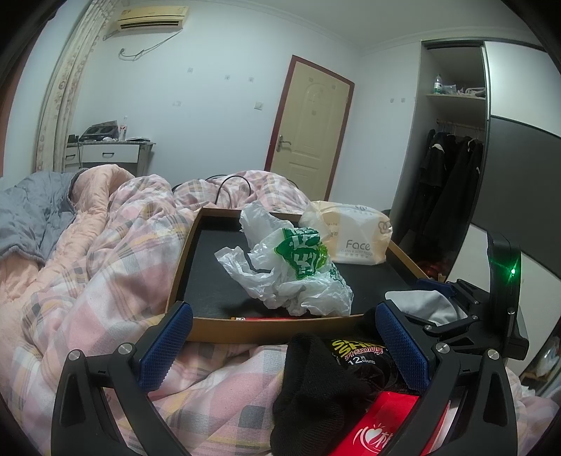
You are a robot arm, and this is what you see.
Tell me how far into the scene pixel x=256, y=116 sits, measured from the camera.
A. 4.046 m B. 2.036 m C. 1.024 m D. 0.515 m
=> B.
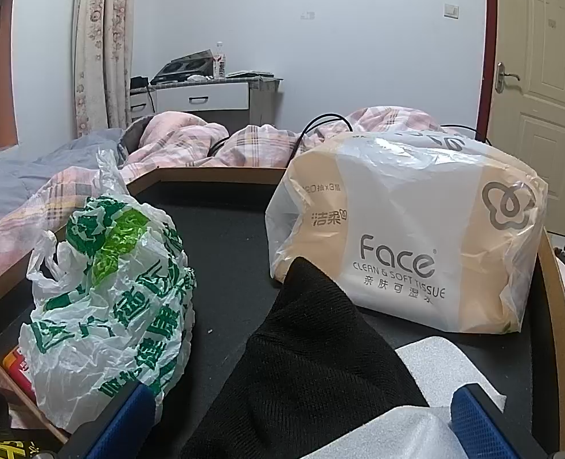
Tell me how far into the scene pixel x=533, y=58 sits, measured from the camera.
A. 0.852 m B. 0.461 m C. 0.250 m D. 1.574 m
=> D.
